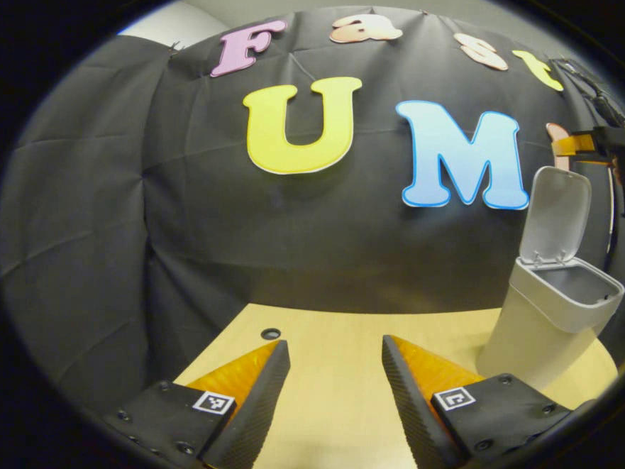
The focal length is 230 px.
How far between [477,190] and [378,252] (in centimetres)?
33.2

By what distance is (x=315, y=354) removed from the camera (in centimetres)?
48.6

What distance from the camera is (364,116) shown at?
1.659 ft

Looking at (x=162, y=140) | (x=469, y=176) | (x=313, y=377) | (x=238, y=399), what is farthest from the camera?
(x=162, y=140)

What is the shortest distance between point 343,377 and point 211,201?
2.179ft

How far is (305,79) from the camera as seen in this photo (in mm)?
517

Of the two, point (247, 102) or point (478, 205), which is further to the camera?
point (247, 102)

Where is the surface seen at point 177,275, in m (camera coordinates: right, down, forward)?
(-0.542, 0.178, 0.776)

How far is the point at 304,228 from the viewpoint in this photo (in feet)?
1.995

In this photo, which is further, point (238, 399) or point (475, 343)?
point (475, 343)

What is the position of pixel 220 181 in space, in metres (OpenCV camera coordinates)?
(-0.286, -0.184, 0.641)

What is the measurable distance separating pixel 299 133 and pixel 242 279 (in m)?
0.525

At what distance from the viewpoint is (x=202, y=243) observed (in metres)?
0.706

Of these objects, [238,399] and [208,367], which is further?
[208,367]

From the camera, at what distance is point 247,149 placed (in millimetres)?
599

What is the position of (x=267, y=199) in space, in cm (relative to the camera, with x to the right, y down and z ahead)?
(-12.5, -11.0, 61.6)

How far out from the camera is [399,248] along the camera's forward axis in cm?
55.8

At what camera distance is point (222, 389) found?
2.99 inches

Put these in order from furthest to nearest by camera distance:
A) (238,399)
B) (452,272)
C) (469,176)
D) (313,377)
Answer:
1. (452,272)
2. (469,176)
3. (313,377)
4. (238,399)

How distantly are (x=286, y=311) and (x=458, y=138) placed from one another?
0.769 metres

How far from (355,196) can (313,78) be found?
427 mm

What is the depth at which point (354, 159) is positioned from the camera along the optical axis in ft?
1.765

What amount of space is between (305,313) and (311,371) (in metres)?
0.256
